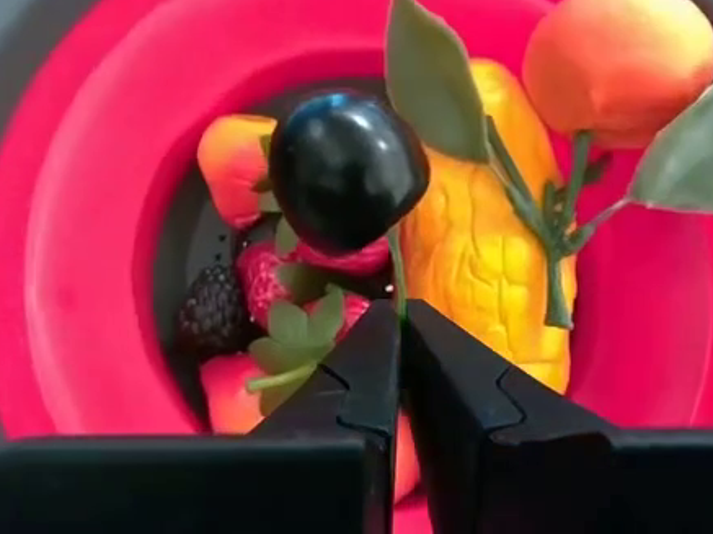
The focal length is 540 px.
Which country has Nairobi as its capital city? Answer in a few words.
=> Kenya
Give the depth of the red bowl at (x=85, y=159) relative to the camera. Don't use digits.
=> five inches
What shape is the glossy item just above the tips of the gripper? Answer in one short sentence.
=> It is roundish, like a slightly uneven ball.
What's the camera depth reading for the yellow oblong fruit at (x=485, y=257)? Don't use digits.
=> five inches
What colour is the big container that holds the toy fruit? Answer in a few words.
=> Pinkish red
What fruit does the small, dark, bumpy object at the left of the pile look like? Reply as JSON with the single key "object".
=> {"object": "blackberry"}
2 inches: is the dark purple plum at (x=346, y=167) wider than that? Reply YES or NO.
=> NO
